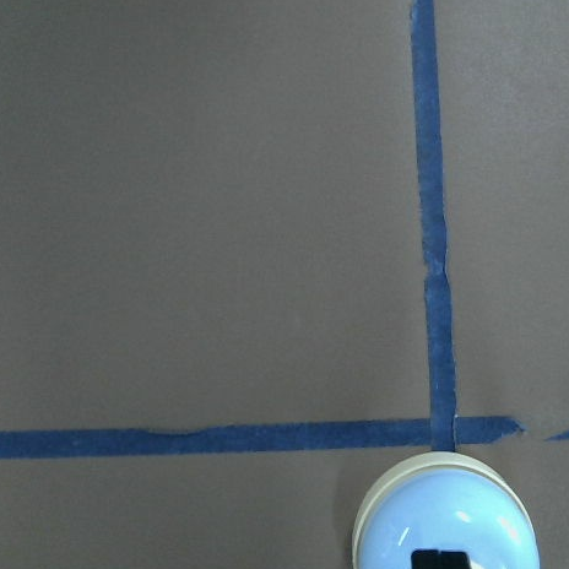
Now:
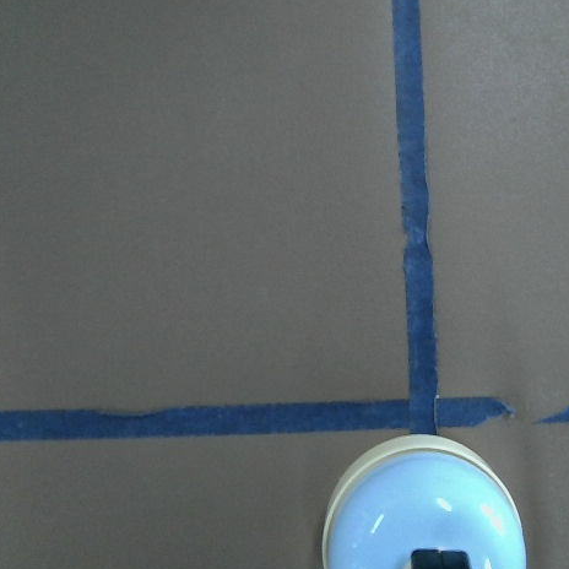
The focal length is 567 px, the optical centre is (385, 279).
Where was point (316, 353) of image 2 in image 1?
[345, 377]
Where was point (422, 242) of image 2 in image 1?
[441, 273]
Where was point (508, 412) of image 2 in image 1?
[521, 430]
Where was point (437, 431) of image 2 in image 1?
[456, 448]
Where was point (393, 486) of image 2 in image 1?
[418, 499]
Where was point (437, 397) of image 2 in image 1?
[455, 417]
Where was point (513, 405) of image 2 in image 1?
[525, 423]
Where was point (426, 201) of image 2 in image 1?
[444, 236]
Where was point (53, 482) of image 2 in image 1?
[106, 495]
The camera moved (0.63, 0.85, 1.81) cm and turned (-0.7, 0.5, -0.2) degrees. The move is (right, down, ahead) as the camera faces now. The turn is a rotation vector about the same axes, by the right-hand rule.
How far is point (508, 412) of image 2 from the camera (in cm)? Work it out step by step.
In image 1: (521, 430)
Lens distortion: small
With the camera's turn undone = (521, 430) rotated by (0.7, -0.5, 0.2) degrees = (515, 423)
Disparity in y = 423 - 412 = 11 px
Pixels from centre = 423 - 279 = 144 px
Depth = (focal length * move down - pixels from centre * move ahead) / disparity = (567 * 0.85 - 144 * 1.81) / 11 = (481.95 - 260.64) / 11 = 221.31 / 11 = 20.1 cm
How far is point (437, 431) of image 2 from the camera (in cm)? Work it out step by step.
In image 1: (456, 448)
Lens distortion: small
With the camera's turn undone = (456, 448) rotated by (0.7, -0.5, 0.2) degrees = (450, 441)
Disparity in x = 450 - 437 = 13 px
Pixels from centre = 450 - 385 = 65 px
Depth = (focal length * move right - pixels from centre * move ahead) / disparity = (567 * 0.63 - 65 * 1.81) / 13 = (357.21 - 117.65) / 13 = 239.56 / 13 = 18.4 cm
